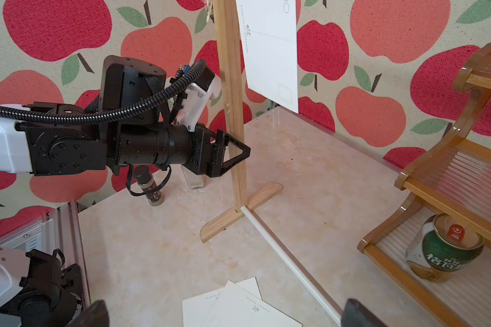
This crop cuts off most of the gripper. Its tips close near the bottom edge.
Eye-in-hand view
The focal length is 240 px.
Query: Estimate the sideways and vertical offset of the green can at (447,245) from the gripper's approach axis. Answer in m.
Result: right: 0.301 meters; down: 0.133 meters
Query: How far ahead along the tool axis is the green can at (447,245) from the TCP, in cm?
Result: ~19.2 centimeters
